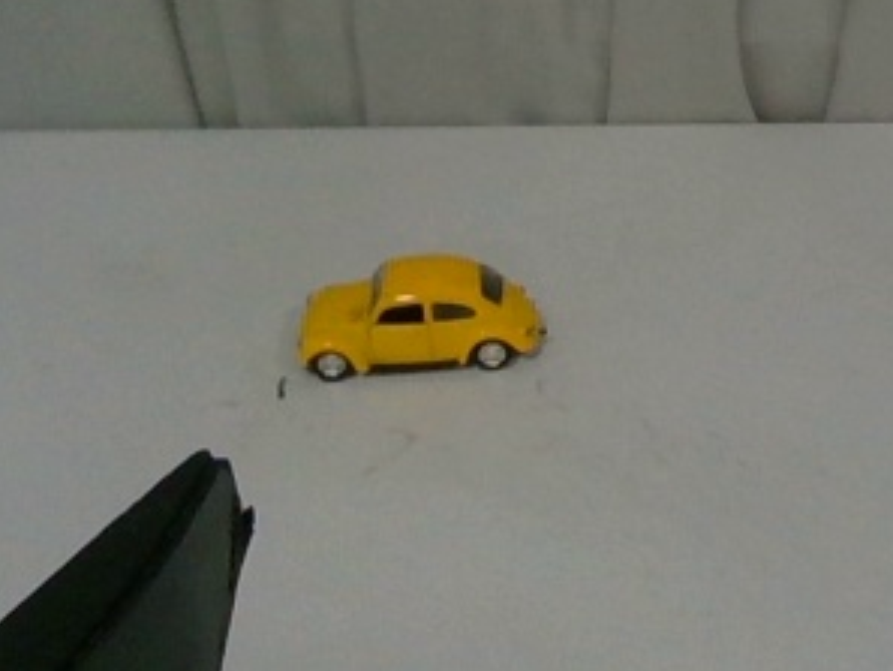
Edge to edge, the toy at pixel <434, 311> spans 46 mm.
